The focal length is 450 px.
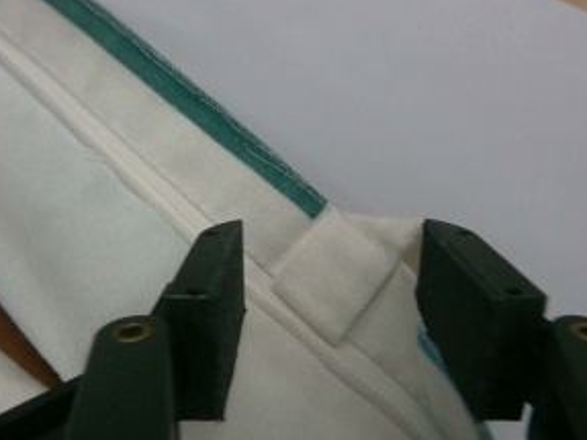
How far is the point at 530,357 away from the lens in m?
0.073

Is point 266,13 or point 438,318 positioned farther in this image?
point 266,13

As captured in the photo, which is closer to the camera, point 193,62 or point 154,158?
point 154,158

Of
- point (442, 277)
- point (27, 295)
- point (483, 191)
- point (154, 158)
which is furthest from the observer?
point (483, 191)

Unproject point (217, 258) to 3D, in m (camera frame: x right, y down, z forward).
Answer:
(-0.015, 0.008, 0.086)

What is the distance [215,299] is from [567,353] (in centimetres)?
5.3

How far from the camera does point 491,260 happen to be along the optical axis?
0.082 m

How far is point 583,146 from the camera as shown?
9.74 inches

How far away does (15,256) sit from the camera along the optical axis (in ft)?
0.553

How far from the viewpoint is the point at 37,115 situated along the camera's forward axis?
20.0 cm

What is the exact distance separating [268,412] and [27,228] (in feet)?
0.386

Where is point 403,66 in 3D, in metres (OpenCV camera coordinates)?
(0.065, -0.090, 0.262)

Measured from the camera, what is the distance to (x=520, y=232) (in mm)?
209

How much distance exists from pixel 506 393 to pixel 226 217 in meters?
0.128

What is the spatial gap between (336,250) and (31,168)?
132 mm

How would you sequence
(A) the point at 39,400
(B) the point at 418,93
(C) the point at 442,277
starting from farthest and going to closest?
(B) the point at 418,93 → (C) the point at 442,277 → (A) the point at 39,400

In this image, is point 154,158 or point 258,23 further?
point 258,23

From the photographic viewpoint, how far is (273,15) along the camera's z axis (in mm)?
271

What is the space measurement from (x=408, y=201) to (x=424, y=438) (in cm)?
10.6

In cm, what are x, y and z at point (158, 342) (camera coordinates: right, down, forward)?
(-2.0, 1.8, 6.5)

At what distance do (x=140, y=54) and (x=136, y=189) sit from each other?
0.232 ft

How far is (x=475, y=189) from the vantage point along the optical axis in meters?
0.219

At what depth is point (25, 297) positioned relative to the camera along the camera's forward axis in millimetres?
162
